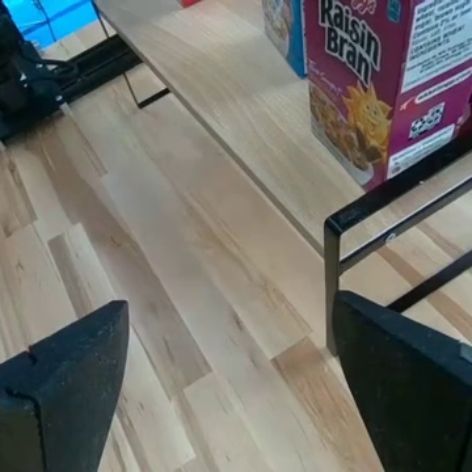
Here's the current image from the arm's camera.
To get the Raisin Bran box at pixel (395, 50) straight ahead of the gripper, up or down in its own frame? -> Up
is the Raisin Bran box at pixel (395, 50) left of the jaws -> No
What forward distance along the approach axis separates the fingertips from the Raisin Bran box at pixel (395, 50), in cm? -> 7.5 cm
